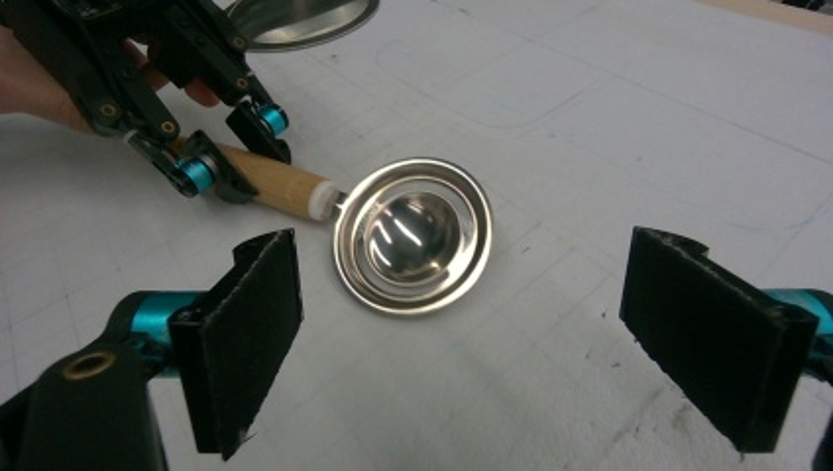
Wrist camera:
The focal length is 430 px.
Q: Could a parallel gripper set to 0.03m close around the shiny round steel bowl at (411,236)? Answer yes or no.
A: no
